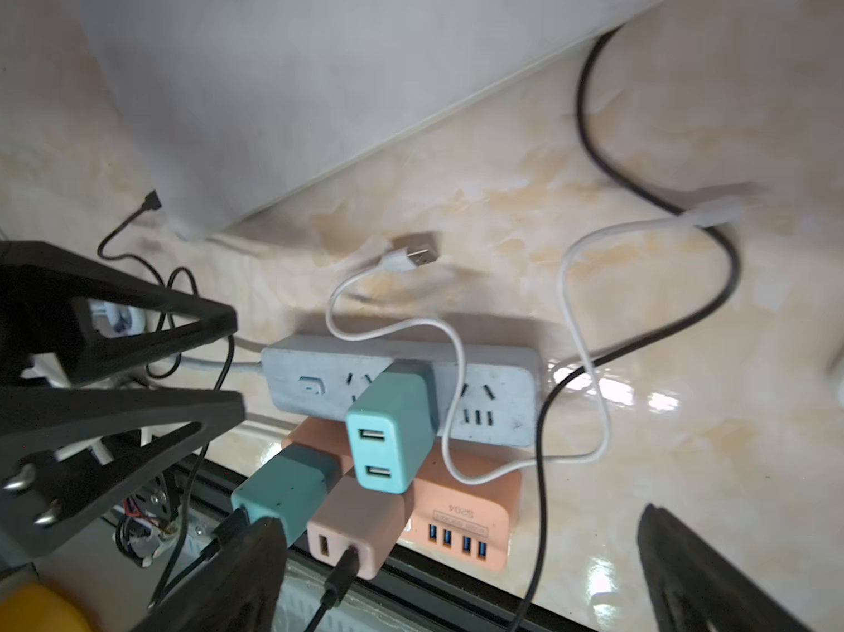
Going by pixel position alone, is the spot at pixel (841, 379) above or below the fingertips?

above

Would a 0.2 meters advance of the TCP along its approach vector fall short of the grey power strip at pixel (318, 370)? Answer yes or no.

no

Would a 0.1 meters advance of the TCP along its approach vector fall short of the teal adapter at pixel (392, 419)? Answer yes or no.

no

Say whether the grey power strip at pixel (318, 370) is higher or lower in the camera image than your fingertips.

higher

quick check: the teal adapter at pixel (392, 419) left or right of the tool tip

left

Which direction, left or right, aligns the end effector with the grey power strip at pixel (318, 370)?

left

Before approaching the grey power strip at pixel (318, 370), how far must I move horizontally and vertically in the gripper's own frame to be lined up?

0.088 meters left; 0.036 meters down

